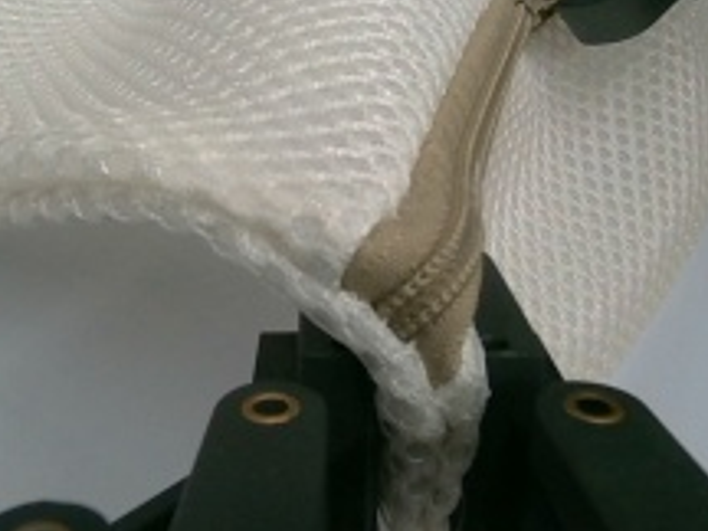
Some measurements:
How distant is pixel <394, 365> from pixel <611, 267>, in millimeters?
94
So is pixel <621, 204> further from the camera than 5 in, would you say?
yes
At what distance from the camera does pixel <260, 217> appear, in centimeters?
7.2
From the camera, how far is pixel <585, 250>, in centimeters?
14.7
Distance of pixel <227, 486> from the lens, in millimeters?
58
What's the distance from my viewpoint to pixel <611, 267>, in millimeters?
152
